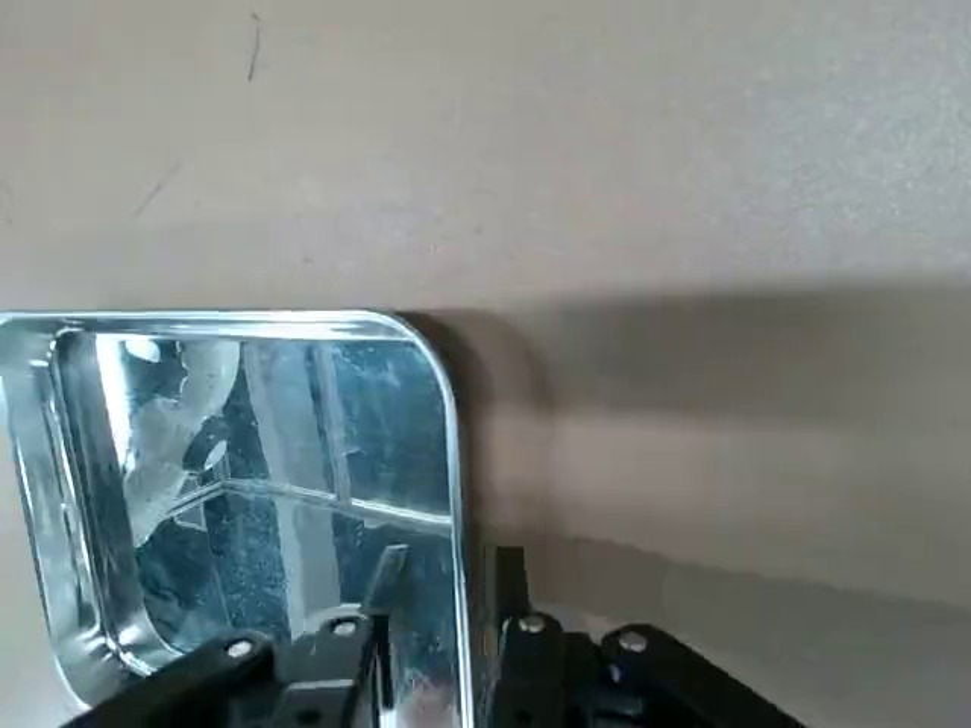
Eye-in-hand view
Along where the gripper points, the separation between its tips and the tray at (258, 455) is 6.7 centimetres.
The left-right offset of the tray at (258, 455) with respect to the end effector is 7.8 centimetres left.
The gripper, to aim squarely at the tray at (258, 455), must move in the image up.
